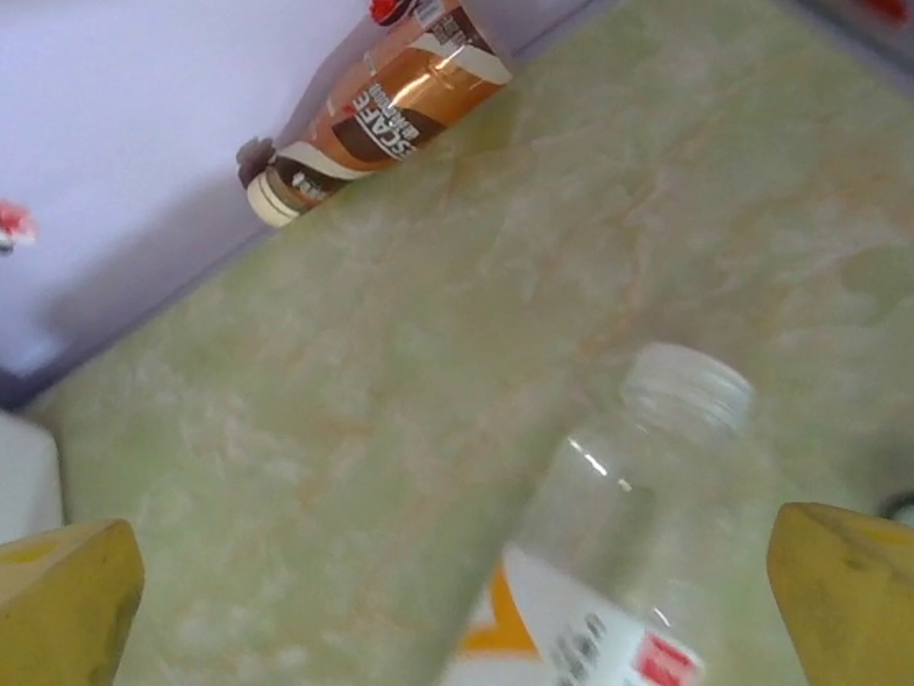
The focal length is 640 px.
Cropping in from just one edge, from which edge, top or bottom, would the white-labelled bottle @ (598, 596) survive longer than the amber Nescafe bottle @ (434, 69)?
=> top
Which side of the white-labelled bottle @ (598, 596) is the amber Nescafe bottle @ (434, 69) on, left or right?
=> left
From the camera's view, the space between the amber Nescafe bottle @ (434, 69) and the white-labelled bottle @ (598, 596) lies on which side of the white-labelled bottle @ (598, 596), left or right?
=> left
